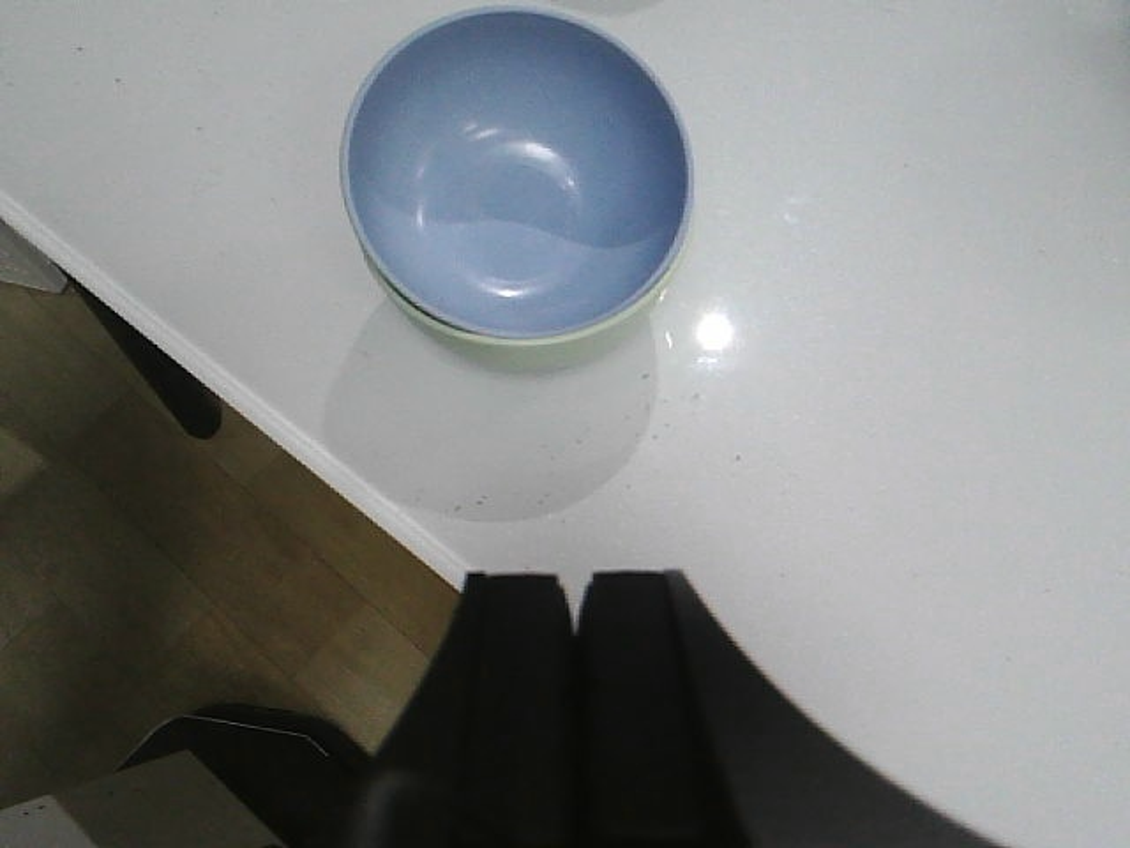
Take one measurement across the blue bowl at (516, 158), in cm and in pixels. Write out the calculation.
Actual size ~ 13.1 cm
Edge pixels: (343, 174), (689, 174)
Apparent size = 689 - 343 = 346 px
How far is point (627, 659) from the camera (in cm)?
9.5
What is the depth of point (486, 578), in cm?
10.9
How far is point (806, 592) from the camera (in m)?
0.330
